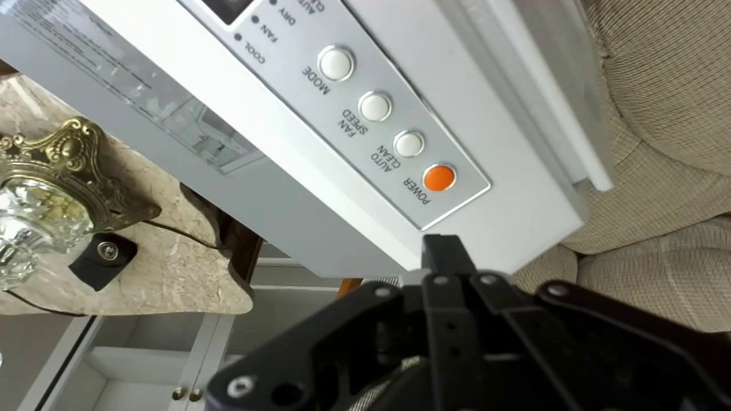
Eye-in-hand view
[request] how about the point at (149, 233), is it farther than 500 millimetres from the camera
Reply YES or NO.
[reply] YES
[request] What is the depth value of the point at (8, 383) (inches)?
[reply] The depth is 49.2 inches.
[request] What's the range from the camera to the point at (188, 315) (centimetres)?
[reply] The point at (188, 315) sits about 151.4 centimetres away.
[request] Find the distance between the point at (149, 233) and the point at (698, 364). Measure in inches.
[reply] Just about 28.9 inches.
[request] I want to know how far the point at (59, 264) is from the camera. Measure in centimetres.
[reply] Depth: 77.4 centimetres.
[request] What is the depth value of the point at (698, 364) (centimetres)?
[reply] The camera is 9.2 centimetres from the point at (698, 364).
